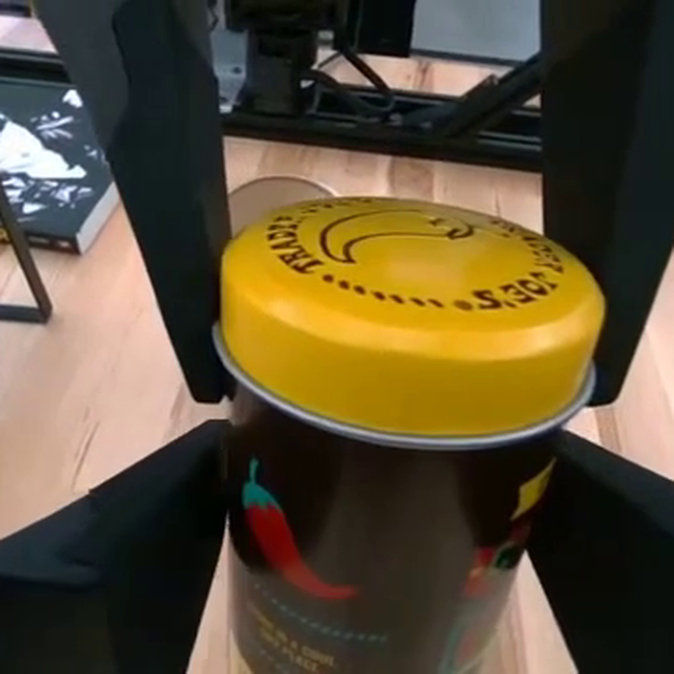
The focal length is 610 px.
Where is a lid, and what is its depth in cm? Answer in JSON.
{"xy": [414, 315], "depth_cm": 6.0}
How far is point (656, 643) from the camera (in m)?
0.066
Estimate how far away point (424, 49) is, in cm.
236.8
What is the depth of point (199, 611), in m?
0.090
